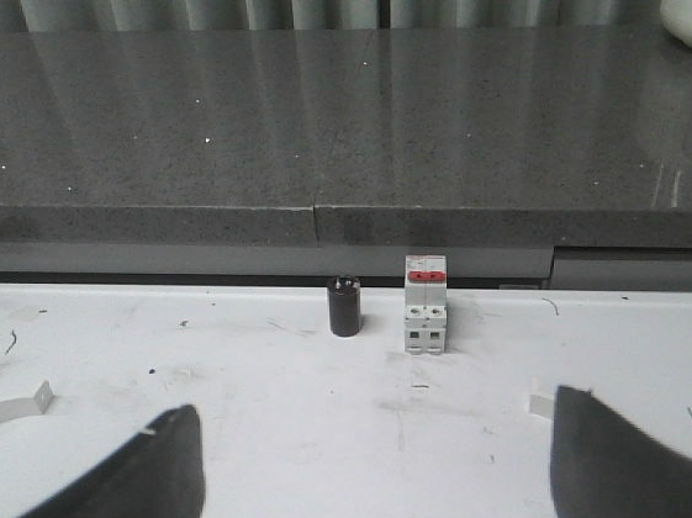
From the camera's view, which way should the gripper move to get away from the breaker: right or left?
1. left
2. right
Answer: 1. left
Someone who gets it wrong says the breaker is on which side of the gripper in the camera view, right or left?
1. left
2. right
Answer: 1. left
